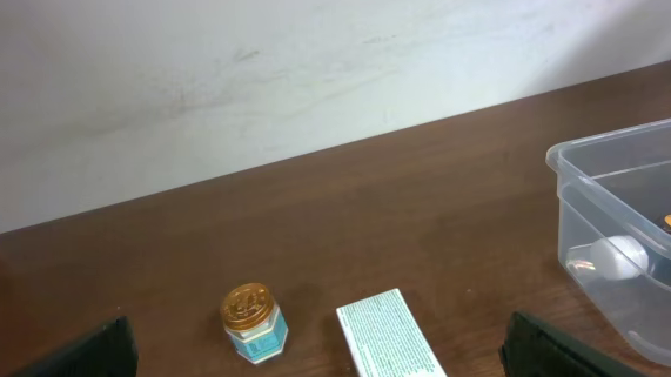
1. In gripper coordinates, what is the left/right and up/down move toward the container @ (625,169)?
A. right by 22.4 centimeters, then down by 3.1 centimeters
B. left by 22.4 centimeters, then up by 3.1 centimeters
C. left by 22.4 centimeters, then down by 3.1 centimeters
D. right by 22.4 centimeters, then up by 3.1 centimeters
A
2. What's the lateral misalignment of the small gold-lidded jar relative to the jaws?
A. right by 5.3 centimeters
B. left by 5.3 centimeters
B
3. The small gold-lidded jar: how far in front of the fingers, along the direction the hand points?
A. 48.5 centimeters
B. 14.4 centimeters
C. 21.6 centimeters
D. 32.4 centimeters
B
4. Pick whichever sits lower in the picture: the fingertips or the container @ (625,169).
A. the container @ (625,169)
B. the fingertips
B
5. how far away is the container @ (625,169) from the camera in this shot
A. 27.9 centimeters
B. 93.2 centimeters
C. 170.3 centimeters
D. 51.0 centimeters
A
